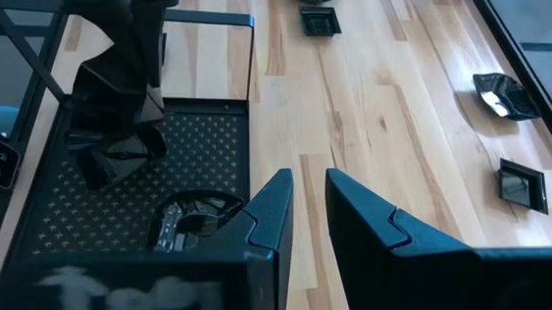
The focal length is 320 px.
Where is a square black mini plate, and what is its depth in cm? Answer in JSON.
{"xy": [321, 24], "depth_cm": 52.6}
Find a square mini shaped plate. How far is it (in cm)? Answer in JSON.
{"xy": [521, 180], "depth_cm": 43.6}
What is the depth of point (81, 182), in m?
0.352
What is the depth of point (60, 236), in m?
0.322
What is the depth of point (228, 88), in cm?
44.6
